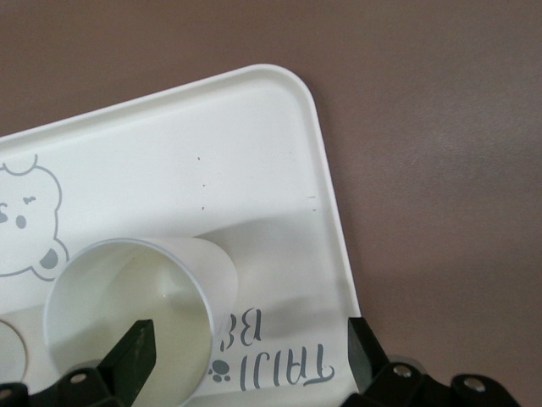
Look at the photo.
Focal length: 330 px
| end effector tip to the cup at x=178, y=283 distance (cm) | 7.4 |
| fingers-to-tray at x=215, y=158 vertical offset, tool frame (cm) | 8.3 up |
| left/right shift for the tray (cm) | 2.6 left |
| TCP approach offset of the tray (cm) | 6.1 |
